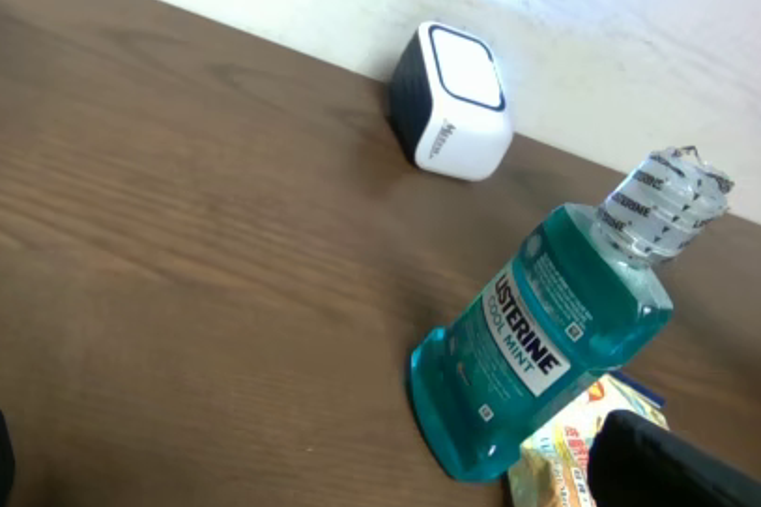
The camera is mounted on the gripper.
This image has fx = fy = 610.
> How far apart are the jaw tips and the blue plastic mouthwash bottle near x=569, y=311 (cm)? A rough figure will do. Tell me briefly.
About 18 centimeters.
